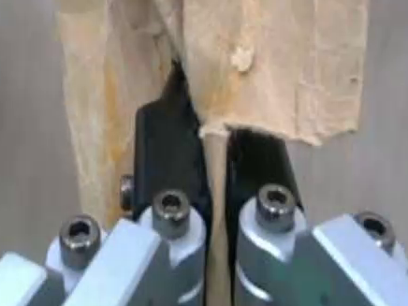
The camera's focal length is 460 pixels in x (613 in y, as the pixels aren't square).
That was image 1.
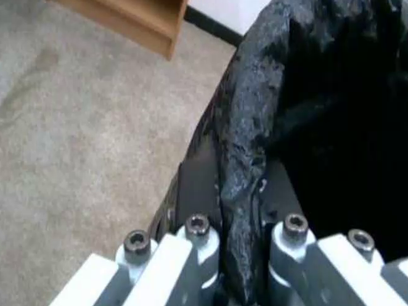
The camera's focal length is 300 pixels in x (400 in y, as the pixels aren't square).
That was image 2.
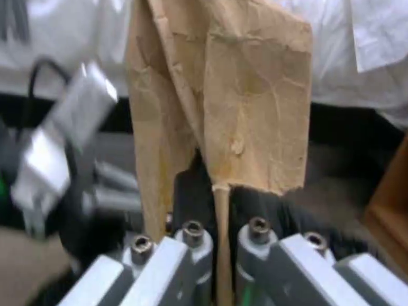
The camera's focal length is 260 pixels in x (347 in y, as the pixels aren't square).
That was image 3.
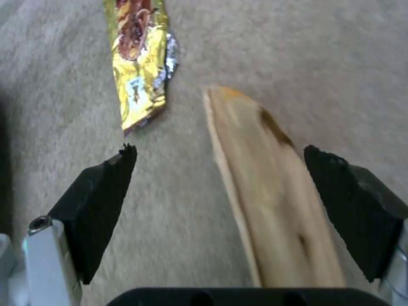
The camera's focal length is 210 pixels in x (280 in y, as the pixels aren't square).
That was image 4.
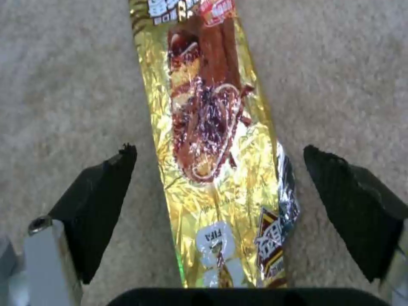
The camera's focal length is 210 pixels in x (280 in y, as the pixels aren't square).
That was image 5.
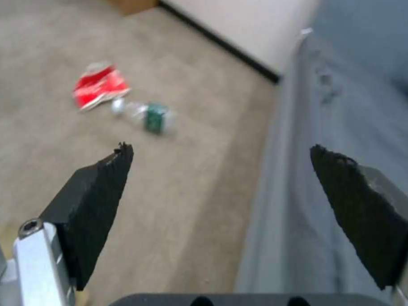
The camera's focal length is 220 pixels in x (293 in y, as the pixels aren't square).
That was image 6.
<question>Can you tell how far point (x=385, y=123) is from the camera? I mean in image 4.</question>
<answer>Point (x=385, y=123) sits about 156 millimetres away.</answer>
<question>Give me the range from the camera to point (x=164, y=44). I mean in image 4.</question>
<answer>It's 231 millimetres away.</answer>
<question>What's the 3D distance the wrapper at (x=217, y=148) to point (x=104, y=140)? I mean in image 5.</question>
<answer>I get 82 millimetres.</answer>
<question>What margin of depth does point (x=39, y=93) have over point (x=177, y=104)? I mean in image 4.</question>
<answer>I'd say 85 millimetres.</answer>
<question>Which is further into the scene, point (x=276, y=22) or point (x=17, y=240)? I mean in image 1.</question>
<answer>The more distant is point (x=17, y=240).</answer>
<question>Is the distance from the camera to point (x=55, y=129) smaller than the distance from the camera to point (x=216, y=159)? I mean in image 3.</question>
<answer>No.</answer>
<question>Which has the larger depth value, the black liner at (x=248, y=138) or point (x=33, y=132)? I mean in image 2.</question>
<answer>That's point (x=33, y=132).</answer>
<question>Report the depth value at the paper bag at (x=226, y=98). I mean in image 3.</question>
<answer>I'd estimate 110 millimetres.</answer>
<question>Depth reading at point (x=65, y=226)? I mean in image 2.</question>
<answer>488 millimetres from the camera.</answer>
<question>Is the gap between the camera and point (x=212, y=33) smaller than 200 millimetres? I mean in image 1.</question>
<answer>Yes.</answer>
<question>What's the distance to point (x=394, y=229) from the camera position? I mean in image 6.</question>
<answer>Estimated at 74 millimetres.</answer>
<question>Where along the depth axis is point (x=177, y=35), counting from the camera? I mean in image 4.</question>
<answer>Estimated at 234 millimetres.</answer>
